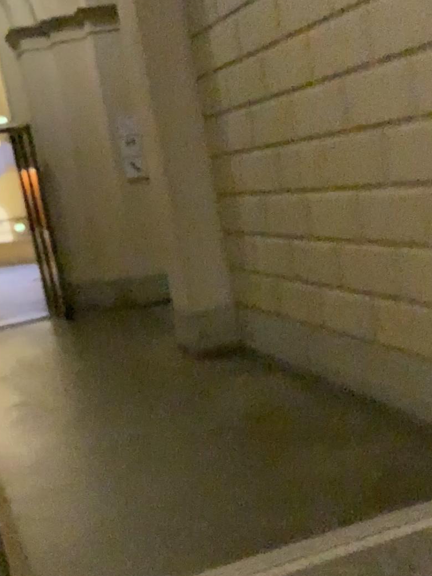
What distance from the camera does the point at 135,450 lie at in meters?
4.73

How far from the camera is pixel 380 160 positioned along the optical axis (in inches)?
170

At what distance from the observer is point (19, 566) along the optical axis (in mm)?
2763

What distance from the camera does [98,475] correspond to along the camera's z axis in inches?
174

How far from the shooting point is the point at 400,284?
173 inches

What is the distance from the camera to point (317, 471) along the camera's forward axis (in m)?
4.01

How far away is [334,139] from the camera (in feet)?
15.5
